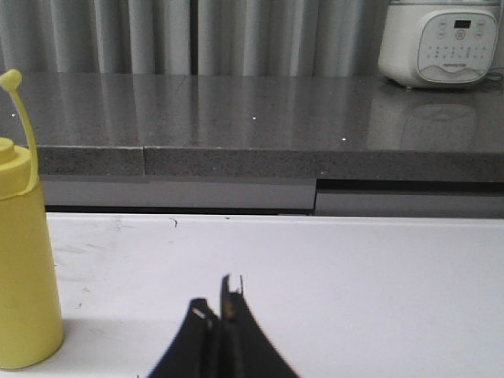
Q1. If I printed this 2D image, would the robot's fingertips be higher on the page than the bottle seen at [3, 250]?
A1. No.

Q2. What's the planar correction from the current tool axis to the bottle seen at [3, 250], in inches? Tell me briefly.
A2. Move 5.7 in to the left and 2.5 in down.

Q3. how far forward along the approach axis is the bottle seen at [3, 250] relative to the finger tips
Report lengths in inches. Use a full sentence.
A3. The remaining forward travel before the fingers are even with the bottle seen at [3, 250] is 7.0 in.

